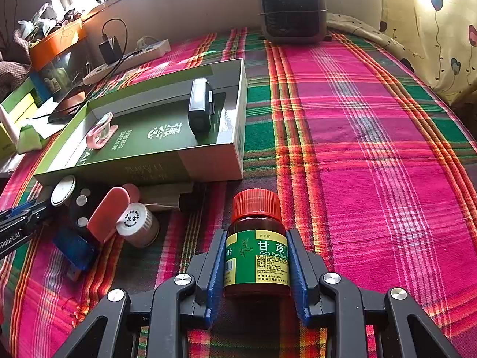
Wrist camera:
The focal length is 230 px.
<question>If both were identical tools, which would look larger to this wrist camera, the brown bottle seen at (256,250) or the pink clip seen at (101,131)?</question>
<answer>The brown bottle.</answer>
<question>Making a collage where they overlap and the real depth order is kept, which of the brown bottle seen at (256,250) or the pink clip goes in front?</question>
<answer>The brown bottle.</answer>
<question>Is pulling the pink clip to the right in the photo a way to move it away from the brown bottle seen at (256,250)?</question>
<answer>No.</answer>
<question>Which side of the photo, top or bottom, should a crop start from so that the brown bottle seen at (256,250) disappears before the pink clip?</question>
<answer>Bottom.</answer>
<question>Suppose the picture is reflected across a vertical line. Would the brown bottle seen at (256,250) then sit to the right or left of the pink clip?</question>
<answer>Left.</answer>
